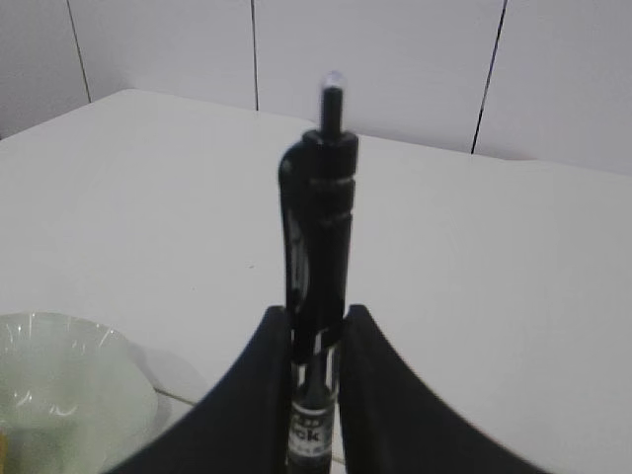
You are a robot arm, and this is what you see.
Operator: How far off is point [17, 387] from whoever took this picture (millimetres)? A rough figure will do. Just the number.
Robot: 365
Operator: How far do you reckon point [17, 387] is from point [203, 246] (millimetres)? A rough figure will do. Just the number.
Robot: 228
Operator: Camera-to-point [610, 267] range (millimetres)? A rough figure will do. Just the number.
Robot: 531
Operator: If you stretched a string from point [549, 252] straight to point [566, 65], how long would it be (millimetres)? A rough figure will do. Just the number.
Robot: 286
